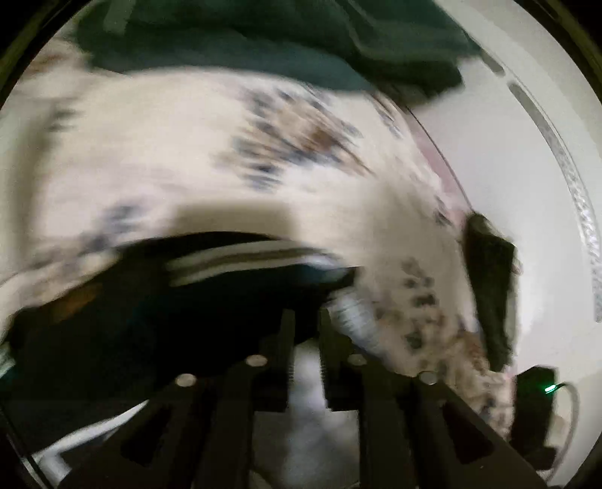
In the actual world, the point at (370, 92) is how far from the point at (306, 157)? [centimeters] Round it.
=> roughly 31 centimetres
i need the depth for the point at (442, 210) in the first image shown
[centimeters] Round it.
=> It's about 37 centimetres away.
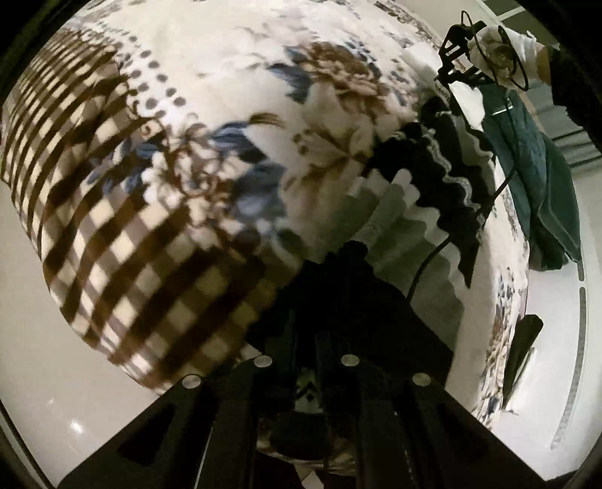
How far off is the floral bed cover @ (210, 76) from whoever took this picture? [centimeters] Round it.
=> About 13 centimetres from the camera.
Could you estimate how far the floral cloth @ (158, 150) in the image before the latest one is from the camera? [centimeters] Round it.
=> The depth is 18 centimetres.
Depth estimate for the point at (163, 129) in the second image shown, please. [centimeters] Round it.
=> Around 12 centimetres.
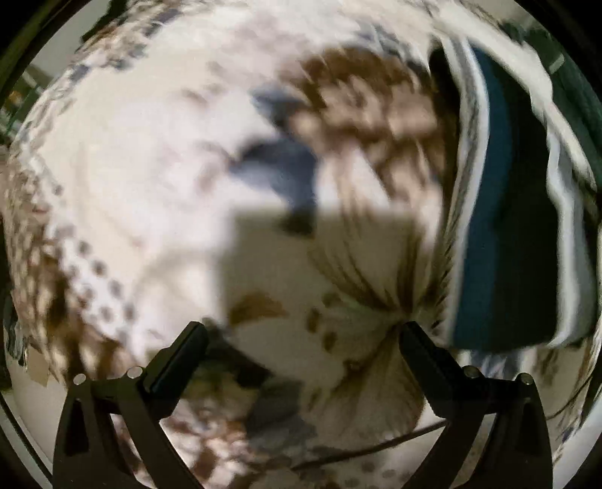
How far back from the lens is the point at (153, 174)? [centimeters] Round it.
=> Looks like 9 centimetres.
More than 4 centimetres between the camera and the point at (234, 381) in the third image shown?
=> yes
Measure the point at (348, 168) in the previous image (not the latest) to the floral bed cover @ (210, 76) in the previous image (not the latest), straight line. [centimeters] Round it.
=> Roughly 14 centimetres in a straight line.
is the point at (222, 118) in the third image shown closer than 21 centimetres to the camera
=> yes
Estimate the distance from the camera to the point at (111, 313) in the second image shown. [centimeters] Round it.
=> 10 centimetres.
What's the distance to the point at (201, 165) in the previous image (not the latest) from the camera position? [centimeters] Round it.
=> Looks like 13 centimetres.
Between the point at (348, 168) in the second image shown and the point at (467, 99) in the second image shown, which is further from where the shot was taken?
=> The point at (467, 99) in the second image shown is deeper.
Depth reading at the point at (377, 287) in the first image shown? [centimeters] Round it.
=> About 24 centimetres from the camera.
